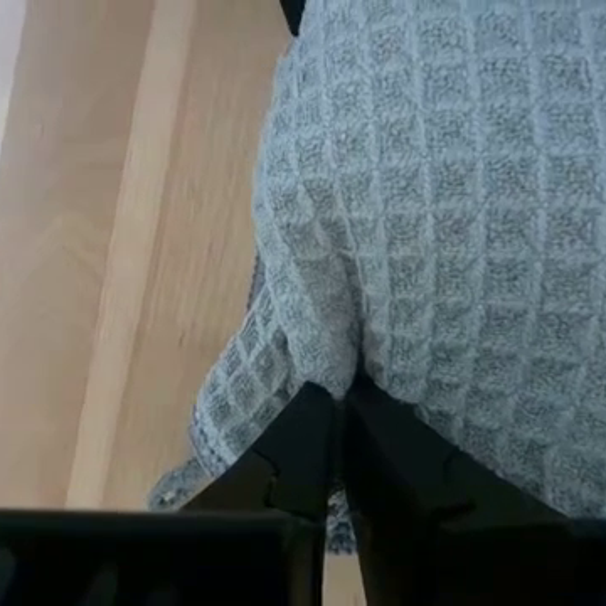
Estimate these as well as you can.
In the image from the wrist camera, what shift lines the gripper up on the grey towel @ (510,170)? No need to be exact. Right by 3 cm, up by 5 cm
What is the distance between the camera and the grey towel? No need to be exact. About 9 cm
